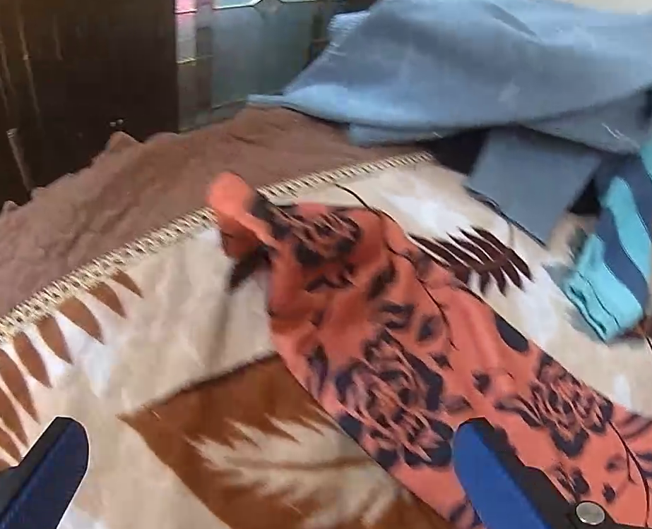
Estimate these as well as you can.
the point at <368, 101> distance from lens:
37 centimeters
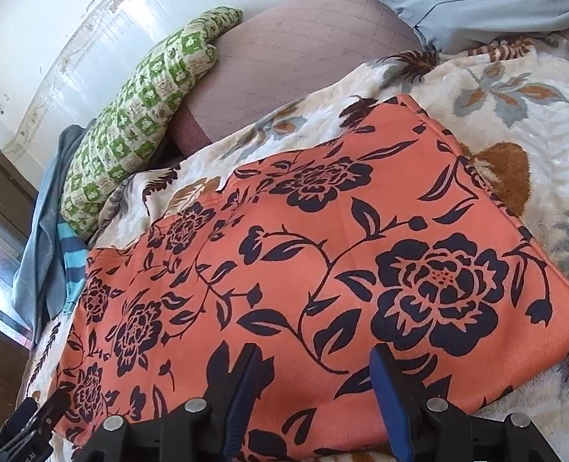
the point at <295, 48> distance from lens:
46 centimeters
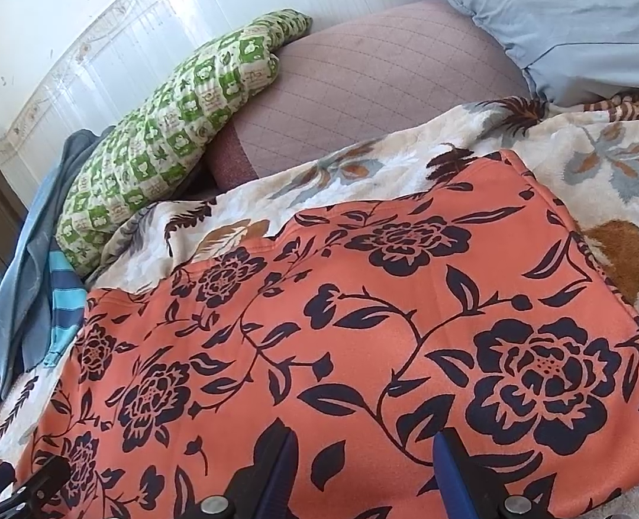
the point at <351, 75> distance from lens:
51 centimeters
